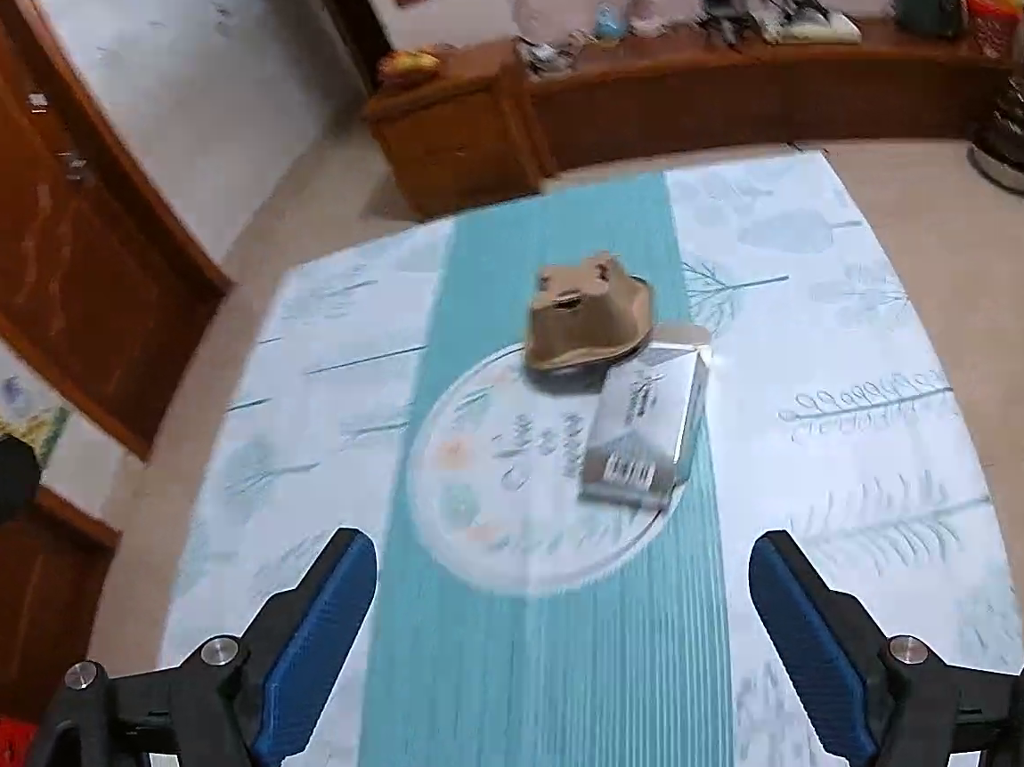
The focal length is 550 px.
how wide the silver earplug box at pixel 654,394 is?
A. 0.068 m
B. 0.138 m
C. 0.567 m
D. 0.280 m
A. 0.068 m
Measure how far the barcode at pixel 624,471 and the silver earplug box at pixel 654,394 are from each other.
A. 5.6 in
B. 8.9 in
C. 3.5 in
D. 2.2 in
D. 2.2 in
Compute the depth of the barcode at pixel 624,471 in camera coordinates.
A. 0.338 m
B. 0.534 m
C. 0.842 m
A. 0.338 m
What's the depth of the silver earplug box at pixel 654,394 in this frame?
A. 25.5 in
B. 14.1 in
B. 14.1 in
